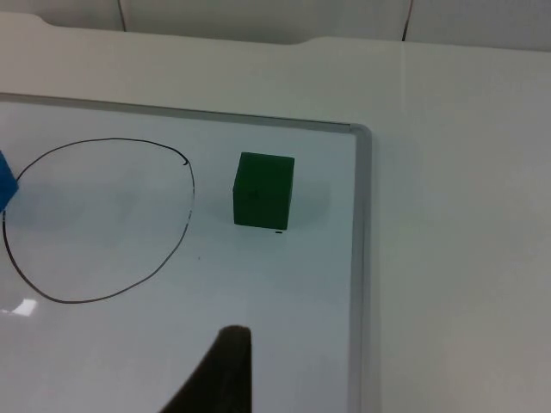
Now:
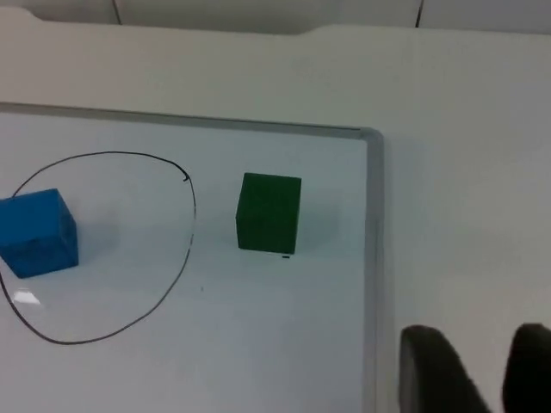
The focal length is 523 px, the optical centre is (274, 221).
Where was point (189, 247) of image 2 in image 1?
[187, 222]
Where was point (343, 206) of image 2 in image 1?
[334, 190]
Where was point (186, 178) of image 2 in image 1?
[186, 163]
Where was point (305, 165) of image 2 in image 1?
[297, 154]
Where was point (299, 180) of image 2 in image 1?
[292, 159]
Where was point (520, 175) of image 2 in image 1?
[498, 167]
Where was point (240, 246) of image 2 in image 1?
[236, 221]
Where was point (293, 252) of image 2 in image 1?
[285, 228]
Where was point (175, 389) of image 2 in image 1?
[170, 345]
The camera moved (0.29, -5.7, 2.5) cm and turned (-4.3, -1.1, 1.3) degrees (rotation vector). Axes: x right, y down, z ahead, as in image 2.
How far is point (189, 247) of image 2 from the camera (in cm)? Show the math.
Match in image 1: (187, 222)
Lens distortion: small
Corrected for the turn = (187, 222) rotated by (4.3, 1.1, -1.3) degrees = (197, 185)
Disparity in y = 185 - 247 = -62 px
Pixels from centre = 185 - 221 = -36 px
Depth = (focal length · move down - pixels from centre · move ahead) / disparity = (523 · (-5.7) - (-36) · 2.5) / (-62) = (-2981.1 - (-90)) / (-62) = -2891.1 / (-62) = 46.6 cm
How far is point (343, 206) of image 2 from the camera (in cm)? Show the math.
Match in image 1: (334, 190)
Lens distortion: small
Corrected for the turn = (334, 190) rotated by (4.3, 1.1, -1.3) degrees = (344, 149)
Disparity in y = 149 - 206 = -57 px
Pixels from centre = 149 - 221 = -72 px
Depth = (focal length · move down - pixels from centre · move ahead) / disparity = (523 · (-5.7) - (-72) · 2.5) / (-57) = (-2981.1 - (-180)) / (-57) = -2801.1 / (-57) = 49.1 cm
